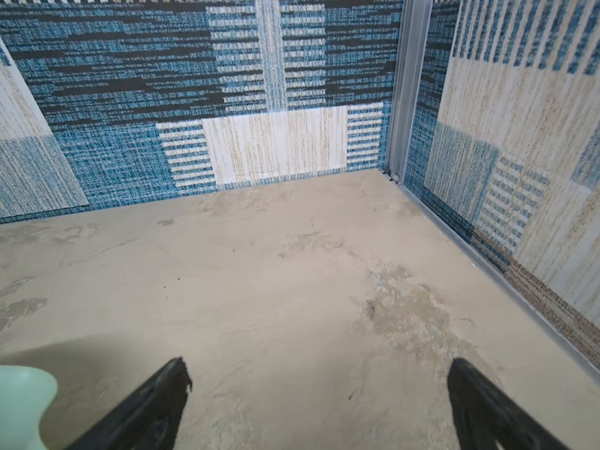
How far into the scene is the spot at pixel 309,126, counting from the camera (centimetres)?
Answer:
Approximately 49.1 cm.
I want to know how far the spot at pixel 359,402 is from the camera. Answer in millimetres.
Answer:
Approximately 200 mm.
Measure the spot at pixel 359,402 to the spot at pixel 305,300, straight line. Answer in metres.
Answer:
Approximately 0.102 m.
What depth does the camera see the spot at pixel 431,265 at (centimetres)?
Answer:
Approximately 30.4 cm.
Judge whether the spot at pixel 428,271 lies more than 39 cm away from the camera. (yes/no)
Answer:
No.
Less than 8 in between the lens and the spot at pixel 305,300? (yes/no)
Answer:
No.
